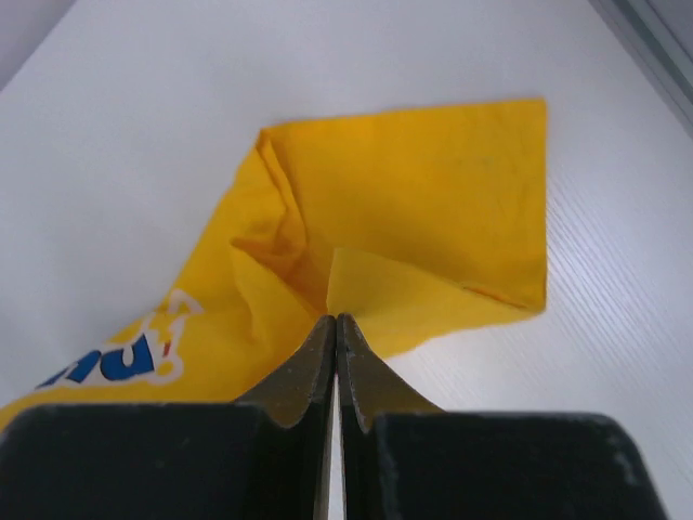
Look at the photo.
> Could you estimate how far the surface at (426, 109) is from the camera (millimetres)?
342 mm
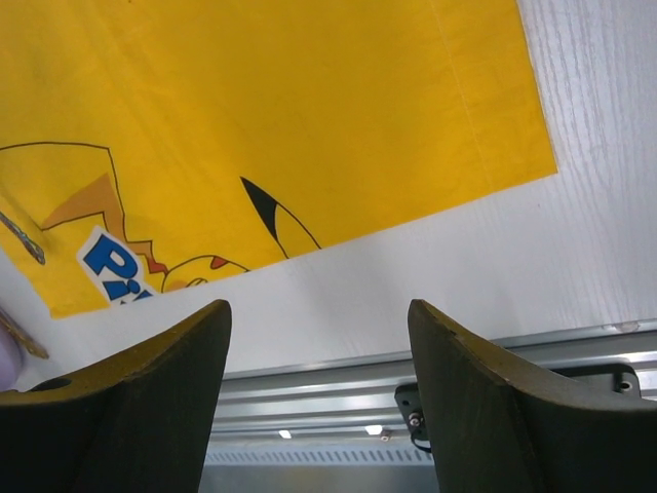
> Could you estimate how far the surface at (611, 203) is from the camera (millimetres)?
264 mm
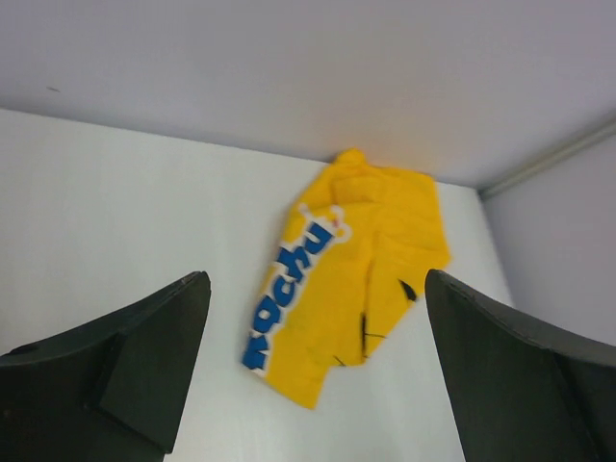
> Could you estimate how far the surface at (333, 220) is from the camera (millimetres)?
579 mm
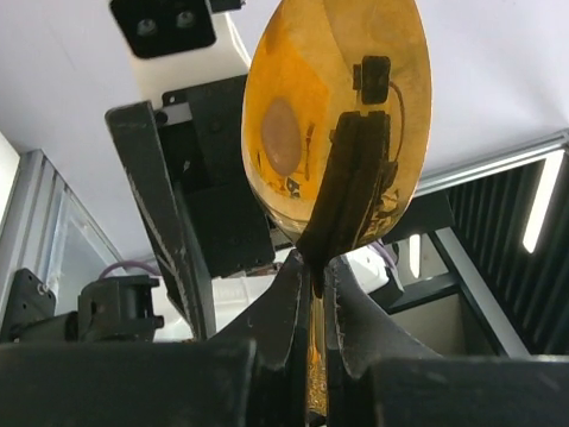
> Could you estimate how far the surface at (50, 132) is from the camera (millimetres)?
685 mm
